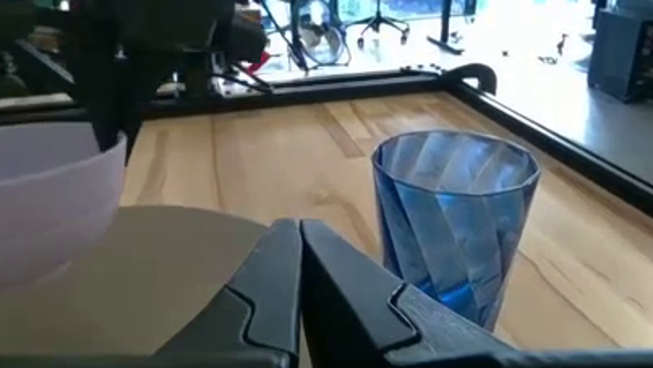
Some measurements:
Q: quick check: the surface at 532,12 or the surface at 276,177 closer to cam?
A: The surface at 276,177
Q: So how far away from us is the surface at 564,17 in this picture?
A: Approx. 170.9 inches
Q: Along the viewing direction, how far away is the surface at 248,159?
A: Approx. 23.0 inches
